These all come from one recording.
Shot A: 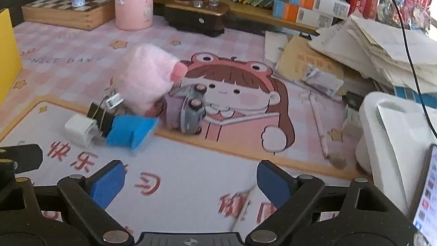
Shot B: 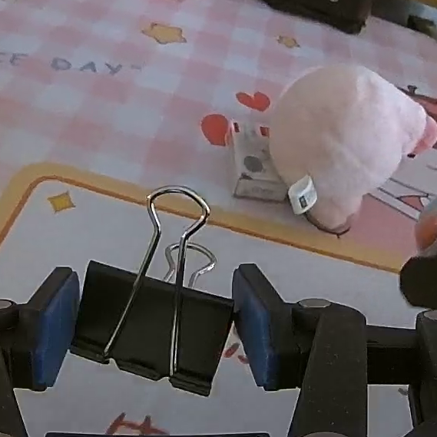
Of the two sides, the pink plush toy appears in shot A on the left.
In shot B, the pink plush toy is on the right.
